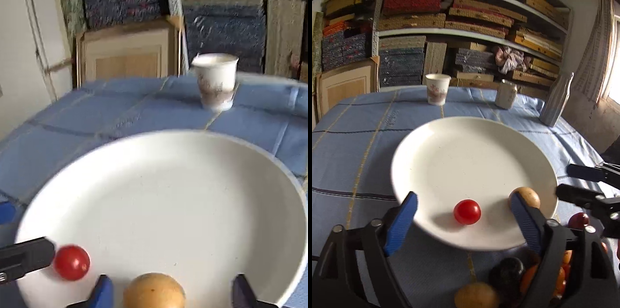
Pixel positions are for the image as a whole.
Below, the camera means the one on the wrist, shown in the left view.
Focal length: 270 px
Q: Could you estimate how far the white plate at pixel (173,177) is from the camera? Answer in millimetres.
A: 300 millimetres
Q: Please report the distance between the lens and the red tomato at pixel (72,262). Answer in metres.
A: 0.191 metres
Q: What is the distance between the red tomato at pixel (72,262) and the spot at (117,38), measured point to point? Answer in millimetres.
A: 1370 millimetres
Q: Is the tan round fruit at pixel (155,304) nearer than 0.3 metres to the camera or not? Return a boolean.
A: true
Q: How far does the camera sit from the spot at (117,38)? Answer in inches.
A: 53.4 inches
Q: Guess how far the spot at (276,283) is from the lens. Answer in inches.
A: 5.9 inches
